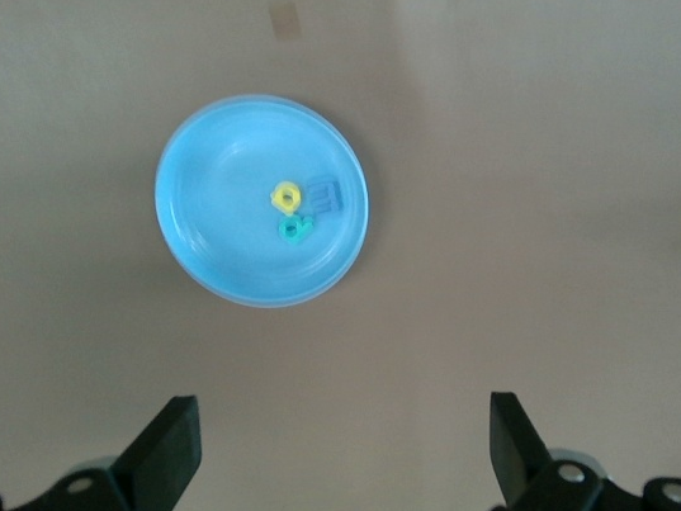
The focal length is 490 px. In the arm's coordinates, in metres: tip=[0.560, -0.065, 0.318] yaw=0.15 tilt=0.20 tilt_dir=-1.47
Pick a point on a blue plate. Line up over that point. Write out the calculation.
Blue plate: at (254, 255)
Spot straight below the gripper: (369, 193)
Gap right in the image ≈ -0.116 m
Gap up in the image ≈ -0.064 m
Image right, in the arm's axes = (cos(yaw), sin(yaw)) = (cos(0.15), sin(0.15)) = (0.989, 0.149)
Image up, in the arm's axes = (-sin(yaw), cos(yaw)) = (-0.149, 0.989)
Move = gap right * image right + gap up * image up = -0.116 * (0.989, 0.149) + (-0.064) * (-0.149, 0.989) = (-0.105, -0.081) m
New position = tip + move = (0.560, -0.065) + (-0.105, -0.081) = (0.455, -0.146) m
Length of the move = sqrt((-0.105)^2 + (-0.081)^2) = 0.133 m
Lined up before the move (within 0.02 m)? 0.133 >= 0.02, so no
